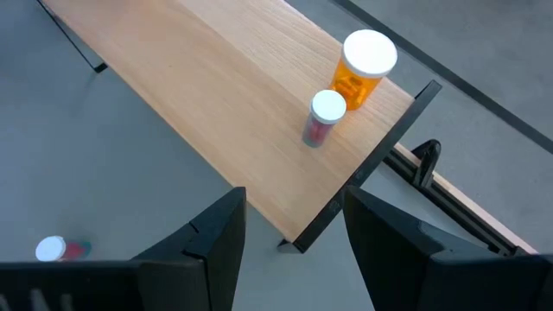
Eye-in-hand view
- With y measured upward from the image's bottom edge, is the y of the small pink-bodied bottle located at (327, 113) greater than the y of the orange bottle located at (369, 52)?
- No
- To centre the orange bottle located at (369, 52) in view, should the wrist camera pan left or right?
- Right
